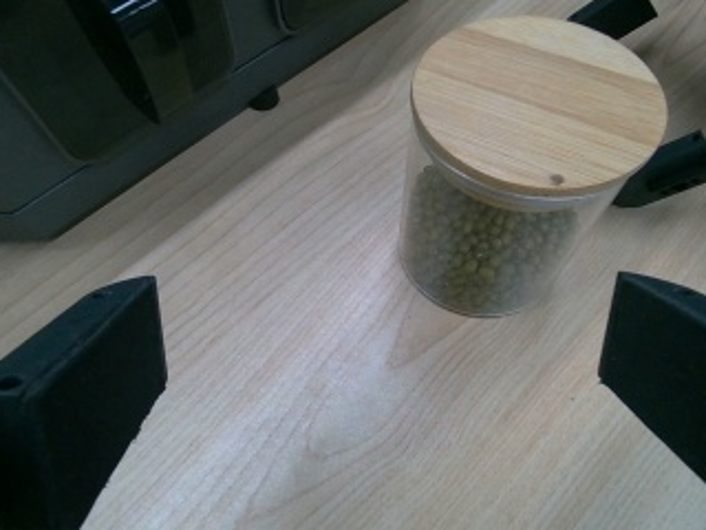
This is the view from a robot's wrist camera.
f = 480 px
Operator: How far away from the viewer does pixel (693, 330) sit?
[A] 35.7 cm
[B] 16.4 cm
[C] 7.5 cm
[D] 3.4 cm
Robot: [C] 7.5 cm
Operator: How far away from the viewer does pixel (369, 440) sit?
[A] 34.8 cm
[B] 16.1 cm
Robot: [B] 16.1 cm
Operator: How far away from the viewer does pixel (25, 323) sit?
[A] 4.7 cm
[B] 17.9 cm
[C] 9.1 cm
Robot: [B] 17.9 cm
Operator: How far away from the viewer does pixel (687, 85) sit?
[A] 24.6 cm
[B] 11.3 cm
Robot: [A] 24.6 cm
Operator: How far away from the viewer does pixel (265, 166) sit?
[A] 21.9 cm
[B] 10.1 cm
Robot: [A] 21.9 cm
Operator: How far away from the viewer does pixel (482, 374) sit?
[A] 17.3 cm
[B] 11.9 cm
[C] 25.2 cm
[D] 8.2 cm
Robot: [A] 17.3 cm
